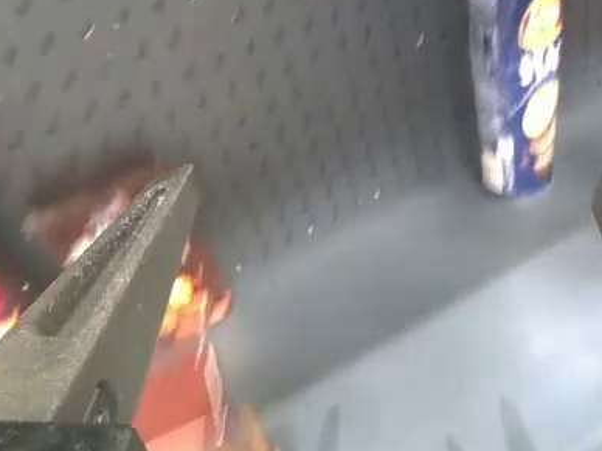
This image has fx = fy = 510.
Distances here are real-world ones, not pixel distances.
How far is point (245, 99) away from point (518, 210)?
26.3 centimetres

Can you tell how far point (481, 417) is from the camera?
31.8 centimetres

the depth at point (294, 149)?
43.7 centimetres

